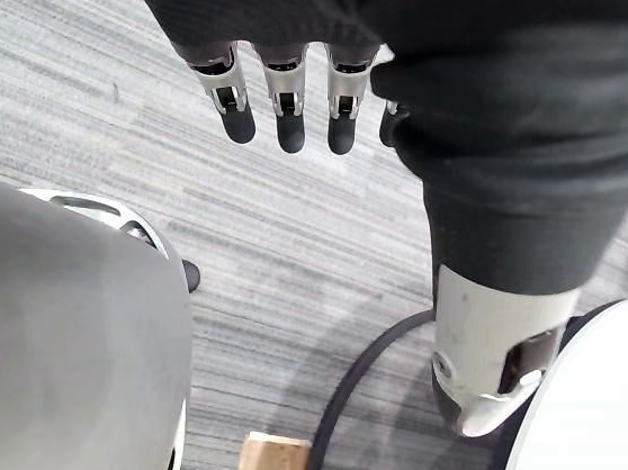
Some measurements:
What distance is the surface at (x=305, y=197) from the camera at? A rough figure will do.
657 mm
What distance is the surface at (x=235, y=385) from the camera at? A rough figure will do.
541 mm
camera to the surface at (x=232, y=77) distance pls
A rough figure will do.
133 mm
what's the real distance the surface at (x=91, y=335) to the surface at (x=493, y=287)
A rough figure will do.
181 mm
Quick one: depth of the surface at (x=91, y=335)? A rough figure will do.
171 mm
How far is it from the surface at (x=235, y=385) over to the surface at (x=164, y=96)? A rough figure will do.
515 mm
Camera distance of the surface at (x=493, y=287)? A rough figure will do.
73 mm
